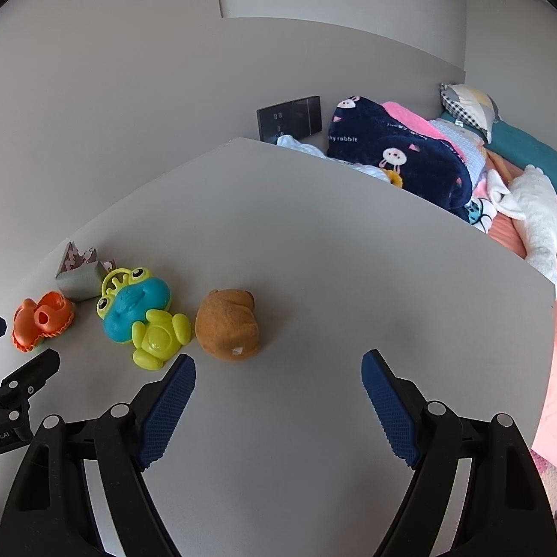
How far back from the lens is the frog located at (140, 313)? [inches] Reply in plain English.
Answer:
From where the picture was taken, the frog located at (140, 313) is about 6 inches away.
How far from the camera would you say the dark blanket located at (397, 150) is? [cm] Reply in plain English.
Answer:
The camera is separated from the dark blanket located at (397, 150) by 37 centimeters.
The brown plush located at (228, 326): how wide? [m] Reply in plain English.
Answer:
Side to side, the width of the brown plush located at (228, 326) is about 0.04 meters.
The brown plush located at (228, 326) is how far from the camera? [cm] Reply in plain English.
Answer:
The brown plush located at (228, 326) lies at roughly 13 centimeters from the camera.
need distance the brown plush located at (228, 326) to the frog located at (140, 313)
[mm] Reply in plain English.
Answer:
Measured point to point, the brown plush located at (228, 326) and the frog located at (140, 313) are 62 millimeters apart.
